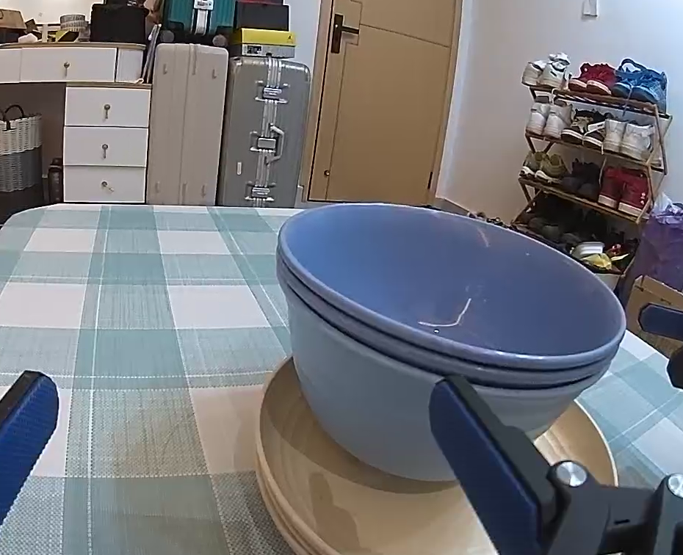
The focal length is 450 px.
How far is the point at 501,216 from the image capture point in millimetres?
3064

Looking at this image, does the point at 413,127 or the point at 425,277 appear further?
the point at 413,127

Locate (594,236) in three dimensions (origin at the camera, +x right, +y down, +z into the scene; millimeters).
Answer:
(1380, -189, 2148)

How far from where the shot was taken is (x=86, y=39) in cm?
177.6

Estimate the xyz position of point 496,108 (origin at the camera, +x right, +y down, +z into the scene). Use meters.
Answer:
(1.199, -1.199, 3.041)

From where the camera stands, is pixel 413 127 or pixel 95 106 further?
pixel 413 127

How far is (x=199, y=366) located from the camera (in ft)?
1.17

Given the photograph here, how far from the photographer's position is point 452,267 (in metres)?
0.32

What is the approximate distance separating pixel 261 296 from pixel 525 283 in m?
0.30

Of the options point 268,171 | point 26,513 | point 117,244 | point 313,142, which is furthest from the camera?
point 313,142

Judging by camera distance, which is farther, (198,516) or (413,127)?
(413,127)

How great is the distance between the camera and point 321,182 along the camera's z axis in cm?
319.6

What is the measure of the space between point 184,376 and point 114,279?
18.6 centimetres

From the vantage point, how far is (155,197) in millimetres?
2139

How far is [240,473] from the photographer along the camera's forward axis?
26.3 cm

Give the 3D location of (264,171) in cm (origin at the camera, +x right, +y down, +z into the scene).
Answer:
(-40.1, -56.0, 231.0)

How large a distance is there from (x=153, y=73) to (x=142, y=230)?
1691 mm

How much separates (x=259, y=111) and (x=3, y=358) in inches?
82.45

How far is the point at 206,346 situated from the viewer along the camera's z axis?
385 millimetres

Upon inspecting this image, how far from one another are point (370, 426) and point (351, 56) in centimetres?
313.1

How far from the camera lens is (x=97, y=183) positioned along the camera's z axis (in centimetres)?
198.4

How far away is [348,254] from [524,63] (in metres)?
3.14

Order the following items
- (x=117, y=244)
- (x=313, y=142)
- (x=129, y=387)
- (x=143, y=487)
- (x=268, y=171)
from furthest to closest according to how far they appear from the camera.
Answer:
(x=313, y=142)
(x=268, y=171)
(x=117, y=244)
(x=129, y=387)
(x=143, y=487)
